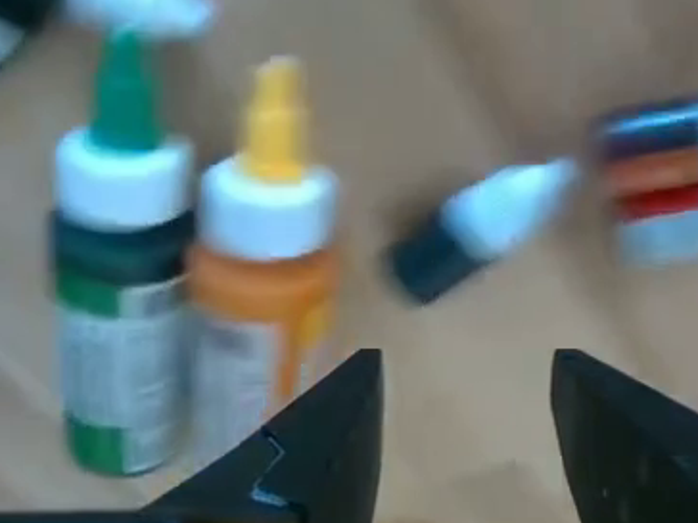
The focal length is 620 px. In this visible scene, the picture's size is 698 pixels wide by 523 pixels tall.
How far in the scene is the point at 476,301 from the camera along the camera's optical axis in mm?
174

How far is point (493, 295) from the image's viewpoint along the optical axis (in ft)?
0.565

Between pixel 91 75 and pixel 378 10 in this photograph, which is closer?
pixel 378 10

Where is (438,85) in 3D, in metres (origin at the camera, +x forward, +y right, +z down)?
(0.148, 0.022, -0.042)

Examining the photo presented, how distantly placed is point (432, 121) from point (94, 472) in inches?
5.31

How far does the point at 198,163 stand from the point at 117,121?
0.032 metres

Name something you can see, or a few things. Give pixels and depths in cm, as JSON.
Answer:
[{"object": "green-labelled plastic dropper bottle", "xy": [114, 299], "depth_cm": 15.4}, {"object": "orange", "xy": [255, 290], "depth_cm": 14.9}]

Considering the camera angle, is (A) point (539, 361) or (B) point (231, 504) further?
(A) point (539, 361)

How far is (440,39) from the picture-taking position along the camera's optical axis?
0.143m

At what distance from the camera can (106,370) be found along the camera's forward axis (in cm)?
16.6

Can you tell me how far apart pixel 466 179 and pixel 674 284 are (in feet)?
0.208

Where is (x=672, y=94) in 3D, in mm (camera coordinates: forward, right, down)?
(137, 74, -39)

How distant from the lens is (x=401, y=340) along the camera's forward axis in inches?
7.32

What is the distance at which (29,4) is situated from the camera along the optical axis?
143 millimetres

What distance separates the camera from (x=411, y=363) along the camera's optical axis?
189 mm

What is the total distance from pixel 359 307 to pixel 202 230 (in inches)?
2.06

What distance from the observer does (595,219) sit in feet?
0.509

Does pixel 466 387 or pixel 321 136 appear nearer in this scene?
pixel 321 136
